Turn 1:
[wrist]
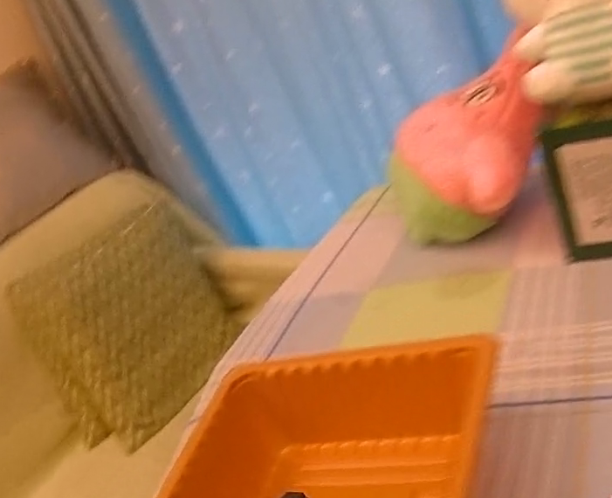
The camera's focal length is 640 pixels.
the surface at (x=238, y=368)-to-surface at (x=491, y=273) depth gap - 9 centimeters
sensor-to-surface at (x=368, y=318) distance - 61 centimeters
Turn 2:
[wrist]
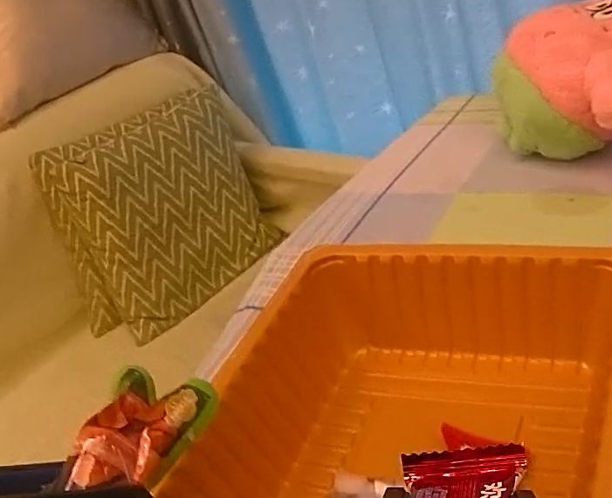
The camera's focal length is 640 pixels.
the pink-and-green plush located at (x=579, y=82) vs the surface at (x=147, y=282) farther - the surface at (x=147, y=282)
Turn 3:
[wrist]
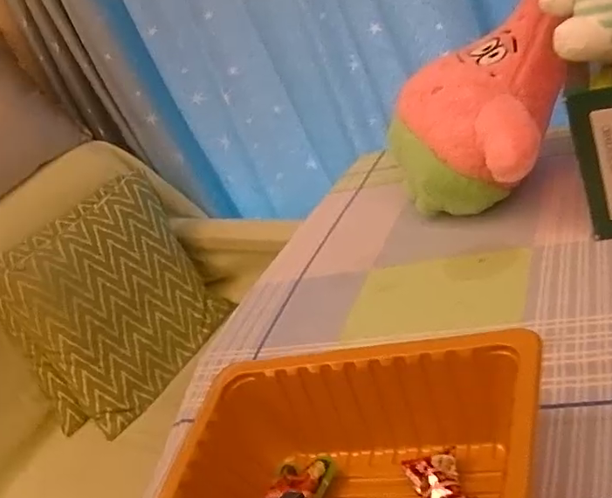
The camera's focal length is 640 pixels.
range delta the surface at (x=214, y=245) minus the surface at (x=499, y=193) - 78 centimeters
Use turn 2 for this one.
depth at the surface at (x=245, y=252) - 132 centimeters
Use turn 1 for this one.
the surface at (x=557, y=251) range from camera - 58 centimeters
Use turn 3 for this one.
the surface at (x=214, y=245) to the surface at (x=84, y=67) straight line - 55 centimeters
